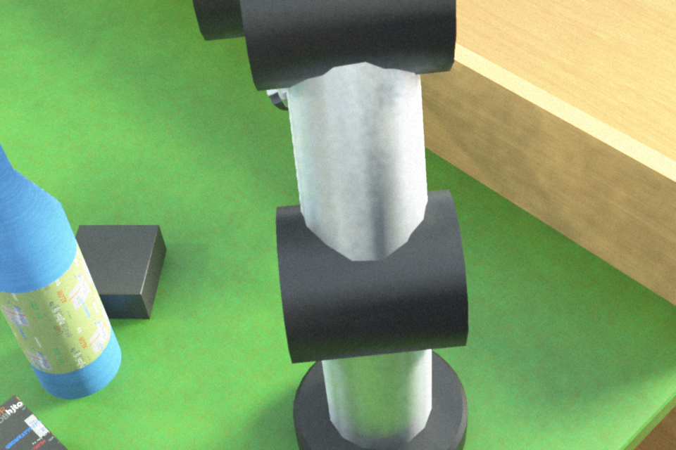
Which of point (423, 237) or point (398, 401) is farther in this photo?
point (398, 401)

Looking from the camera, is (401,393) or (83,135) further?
(83,135)

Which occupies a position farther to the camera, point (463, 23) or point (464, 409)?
point (463, 23)

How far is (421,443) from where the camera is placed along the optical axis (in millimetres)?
751

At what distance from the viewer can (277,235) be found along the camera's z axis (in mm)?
618

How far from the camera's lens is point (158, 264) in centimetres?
92.9

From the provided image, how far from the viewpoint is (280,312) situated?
894mm

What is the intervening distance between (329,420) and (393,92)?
0.32 meters

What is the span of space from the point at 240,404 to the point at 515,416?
0.772ft

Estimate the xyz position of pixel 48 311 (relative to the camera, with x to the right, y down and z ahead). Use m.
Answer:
(-0.230, 0.068, 0.756)

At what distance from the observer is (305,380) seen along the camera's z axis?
79.9cm

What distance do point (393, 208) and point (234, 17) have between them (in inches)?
6.95

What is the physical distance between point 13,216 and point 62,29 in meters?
0.60

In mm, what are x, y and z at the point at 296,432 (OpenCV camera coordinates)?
(-33, 168, 770)

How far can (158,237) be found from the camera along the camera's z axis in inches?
36.60

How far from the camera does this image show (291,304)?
60.6 centimetres

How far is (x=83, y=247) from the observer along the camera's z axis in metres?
0.92

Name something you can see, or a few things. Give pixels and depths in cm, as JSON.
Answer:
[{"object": "box", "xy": [124, 266], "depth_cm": 89.6}]
